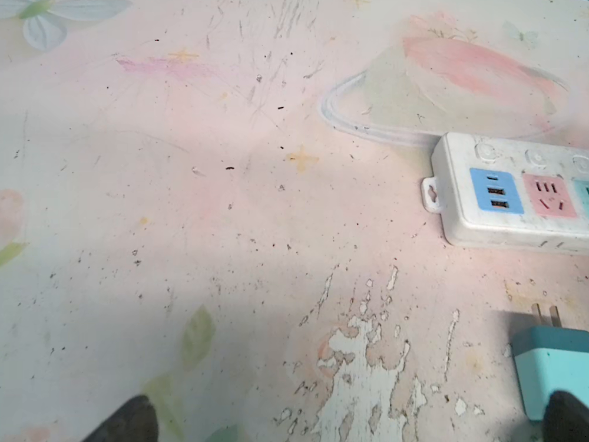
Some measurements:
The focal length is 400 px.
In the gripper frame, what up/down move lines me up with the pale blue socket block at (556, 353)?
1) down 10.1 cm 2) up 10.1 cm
1
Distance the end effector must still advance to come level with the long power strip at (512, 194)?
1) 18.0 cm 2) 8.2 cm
1
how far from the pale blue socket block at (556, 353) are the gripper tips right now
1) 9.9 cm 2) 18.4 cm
2
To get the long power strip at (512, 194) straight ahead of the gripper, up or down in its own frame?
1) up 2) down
2
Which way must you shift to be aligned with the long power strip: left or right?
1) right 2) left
1
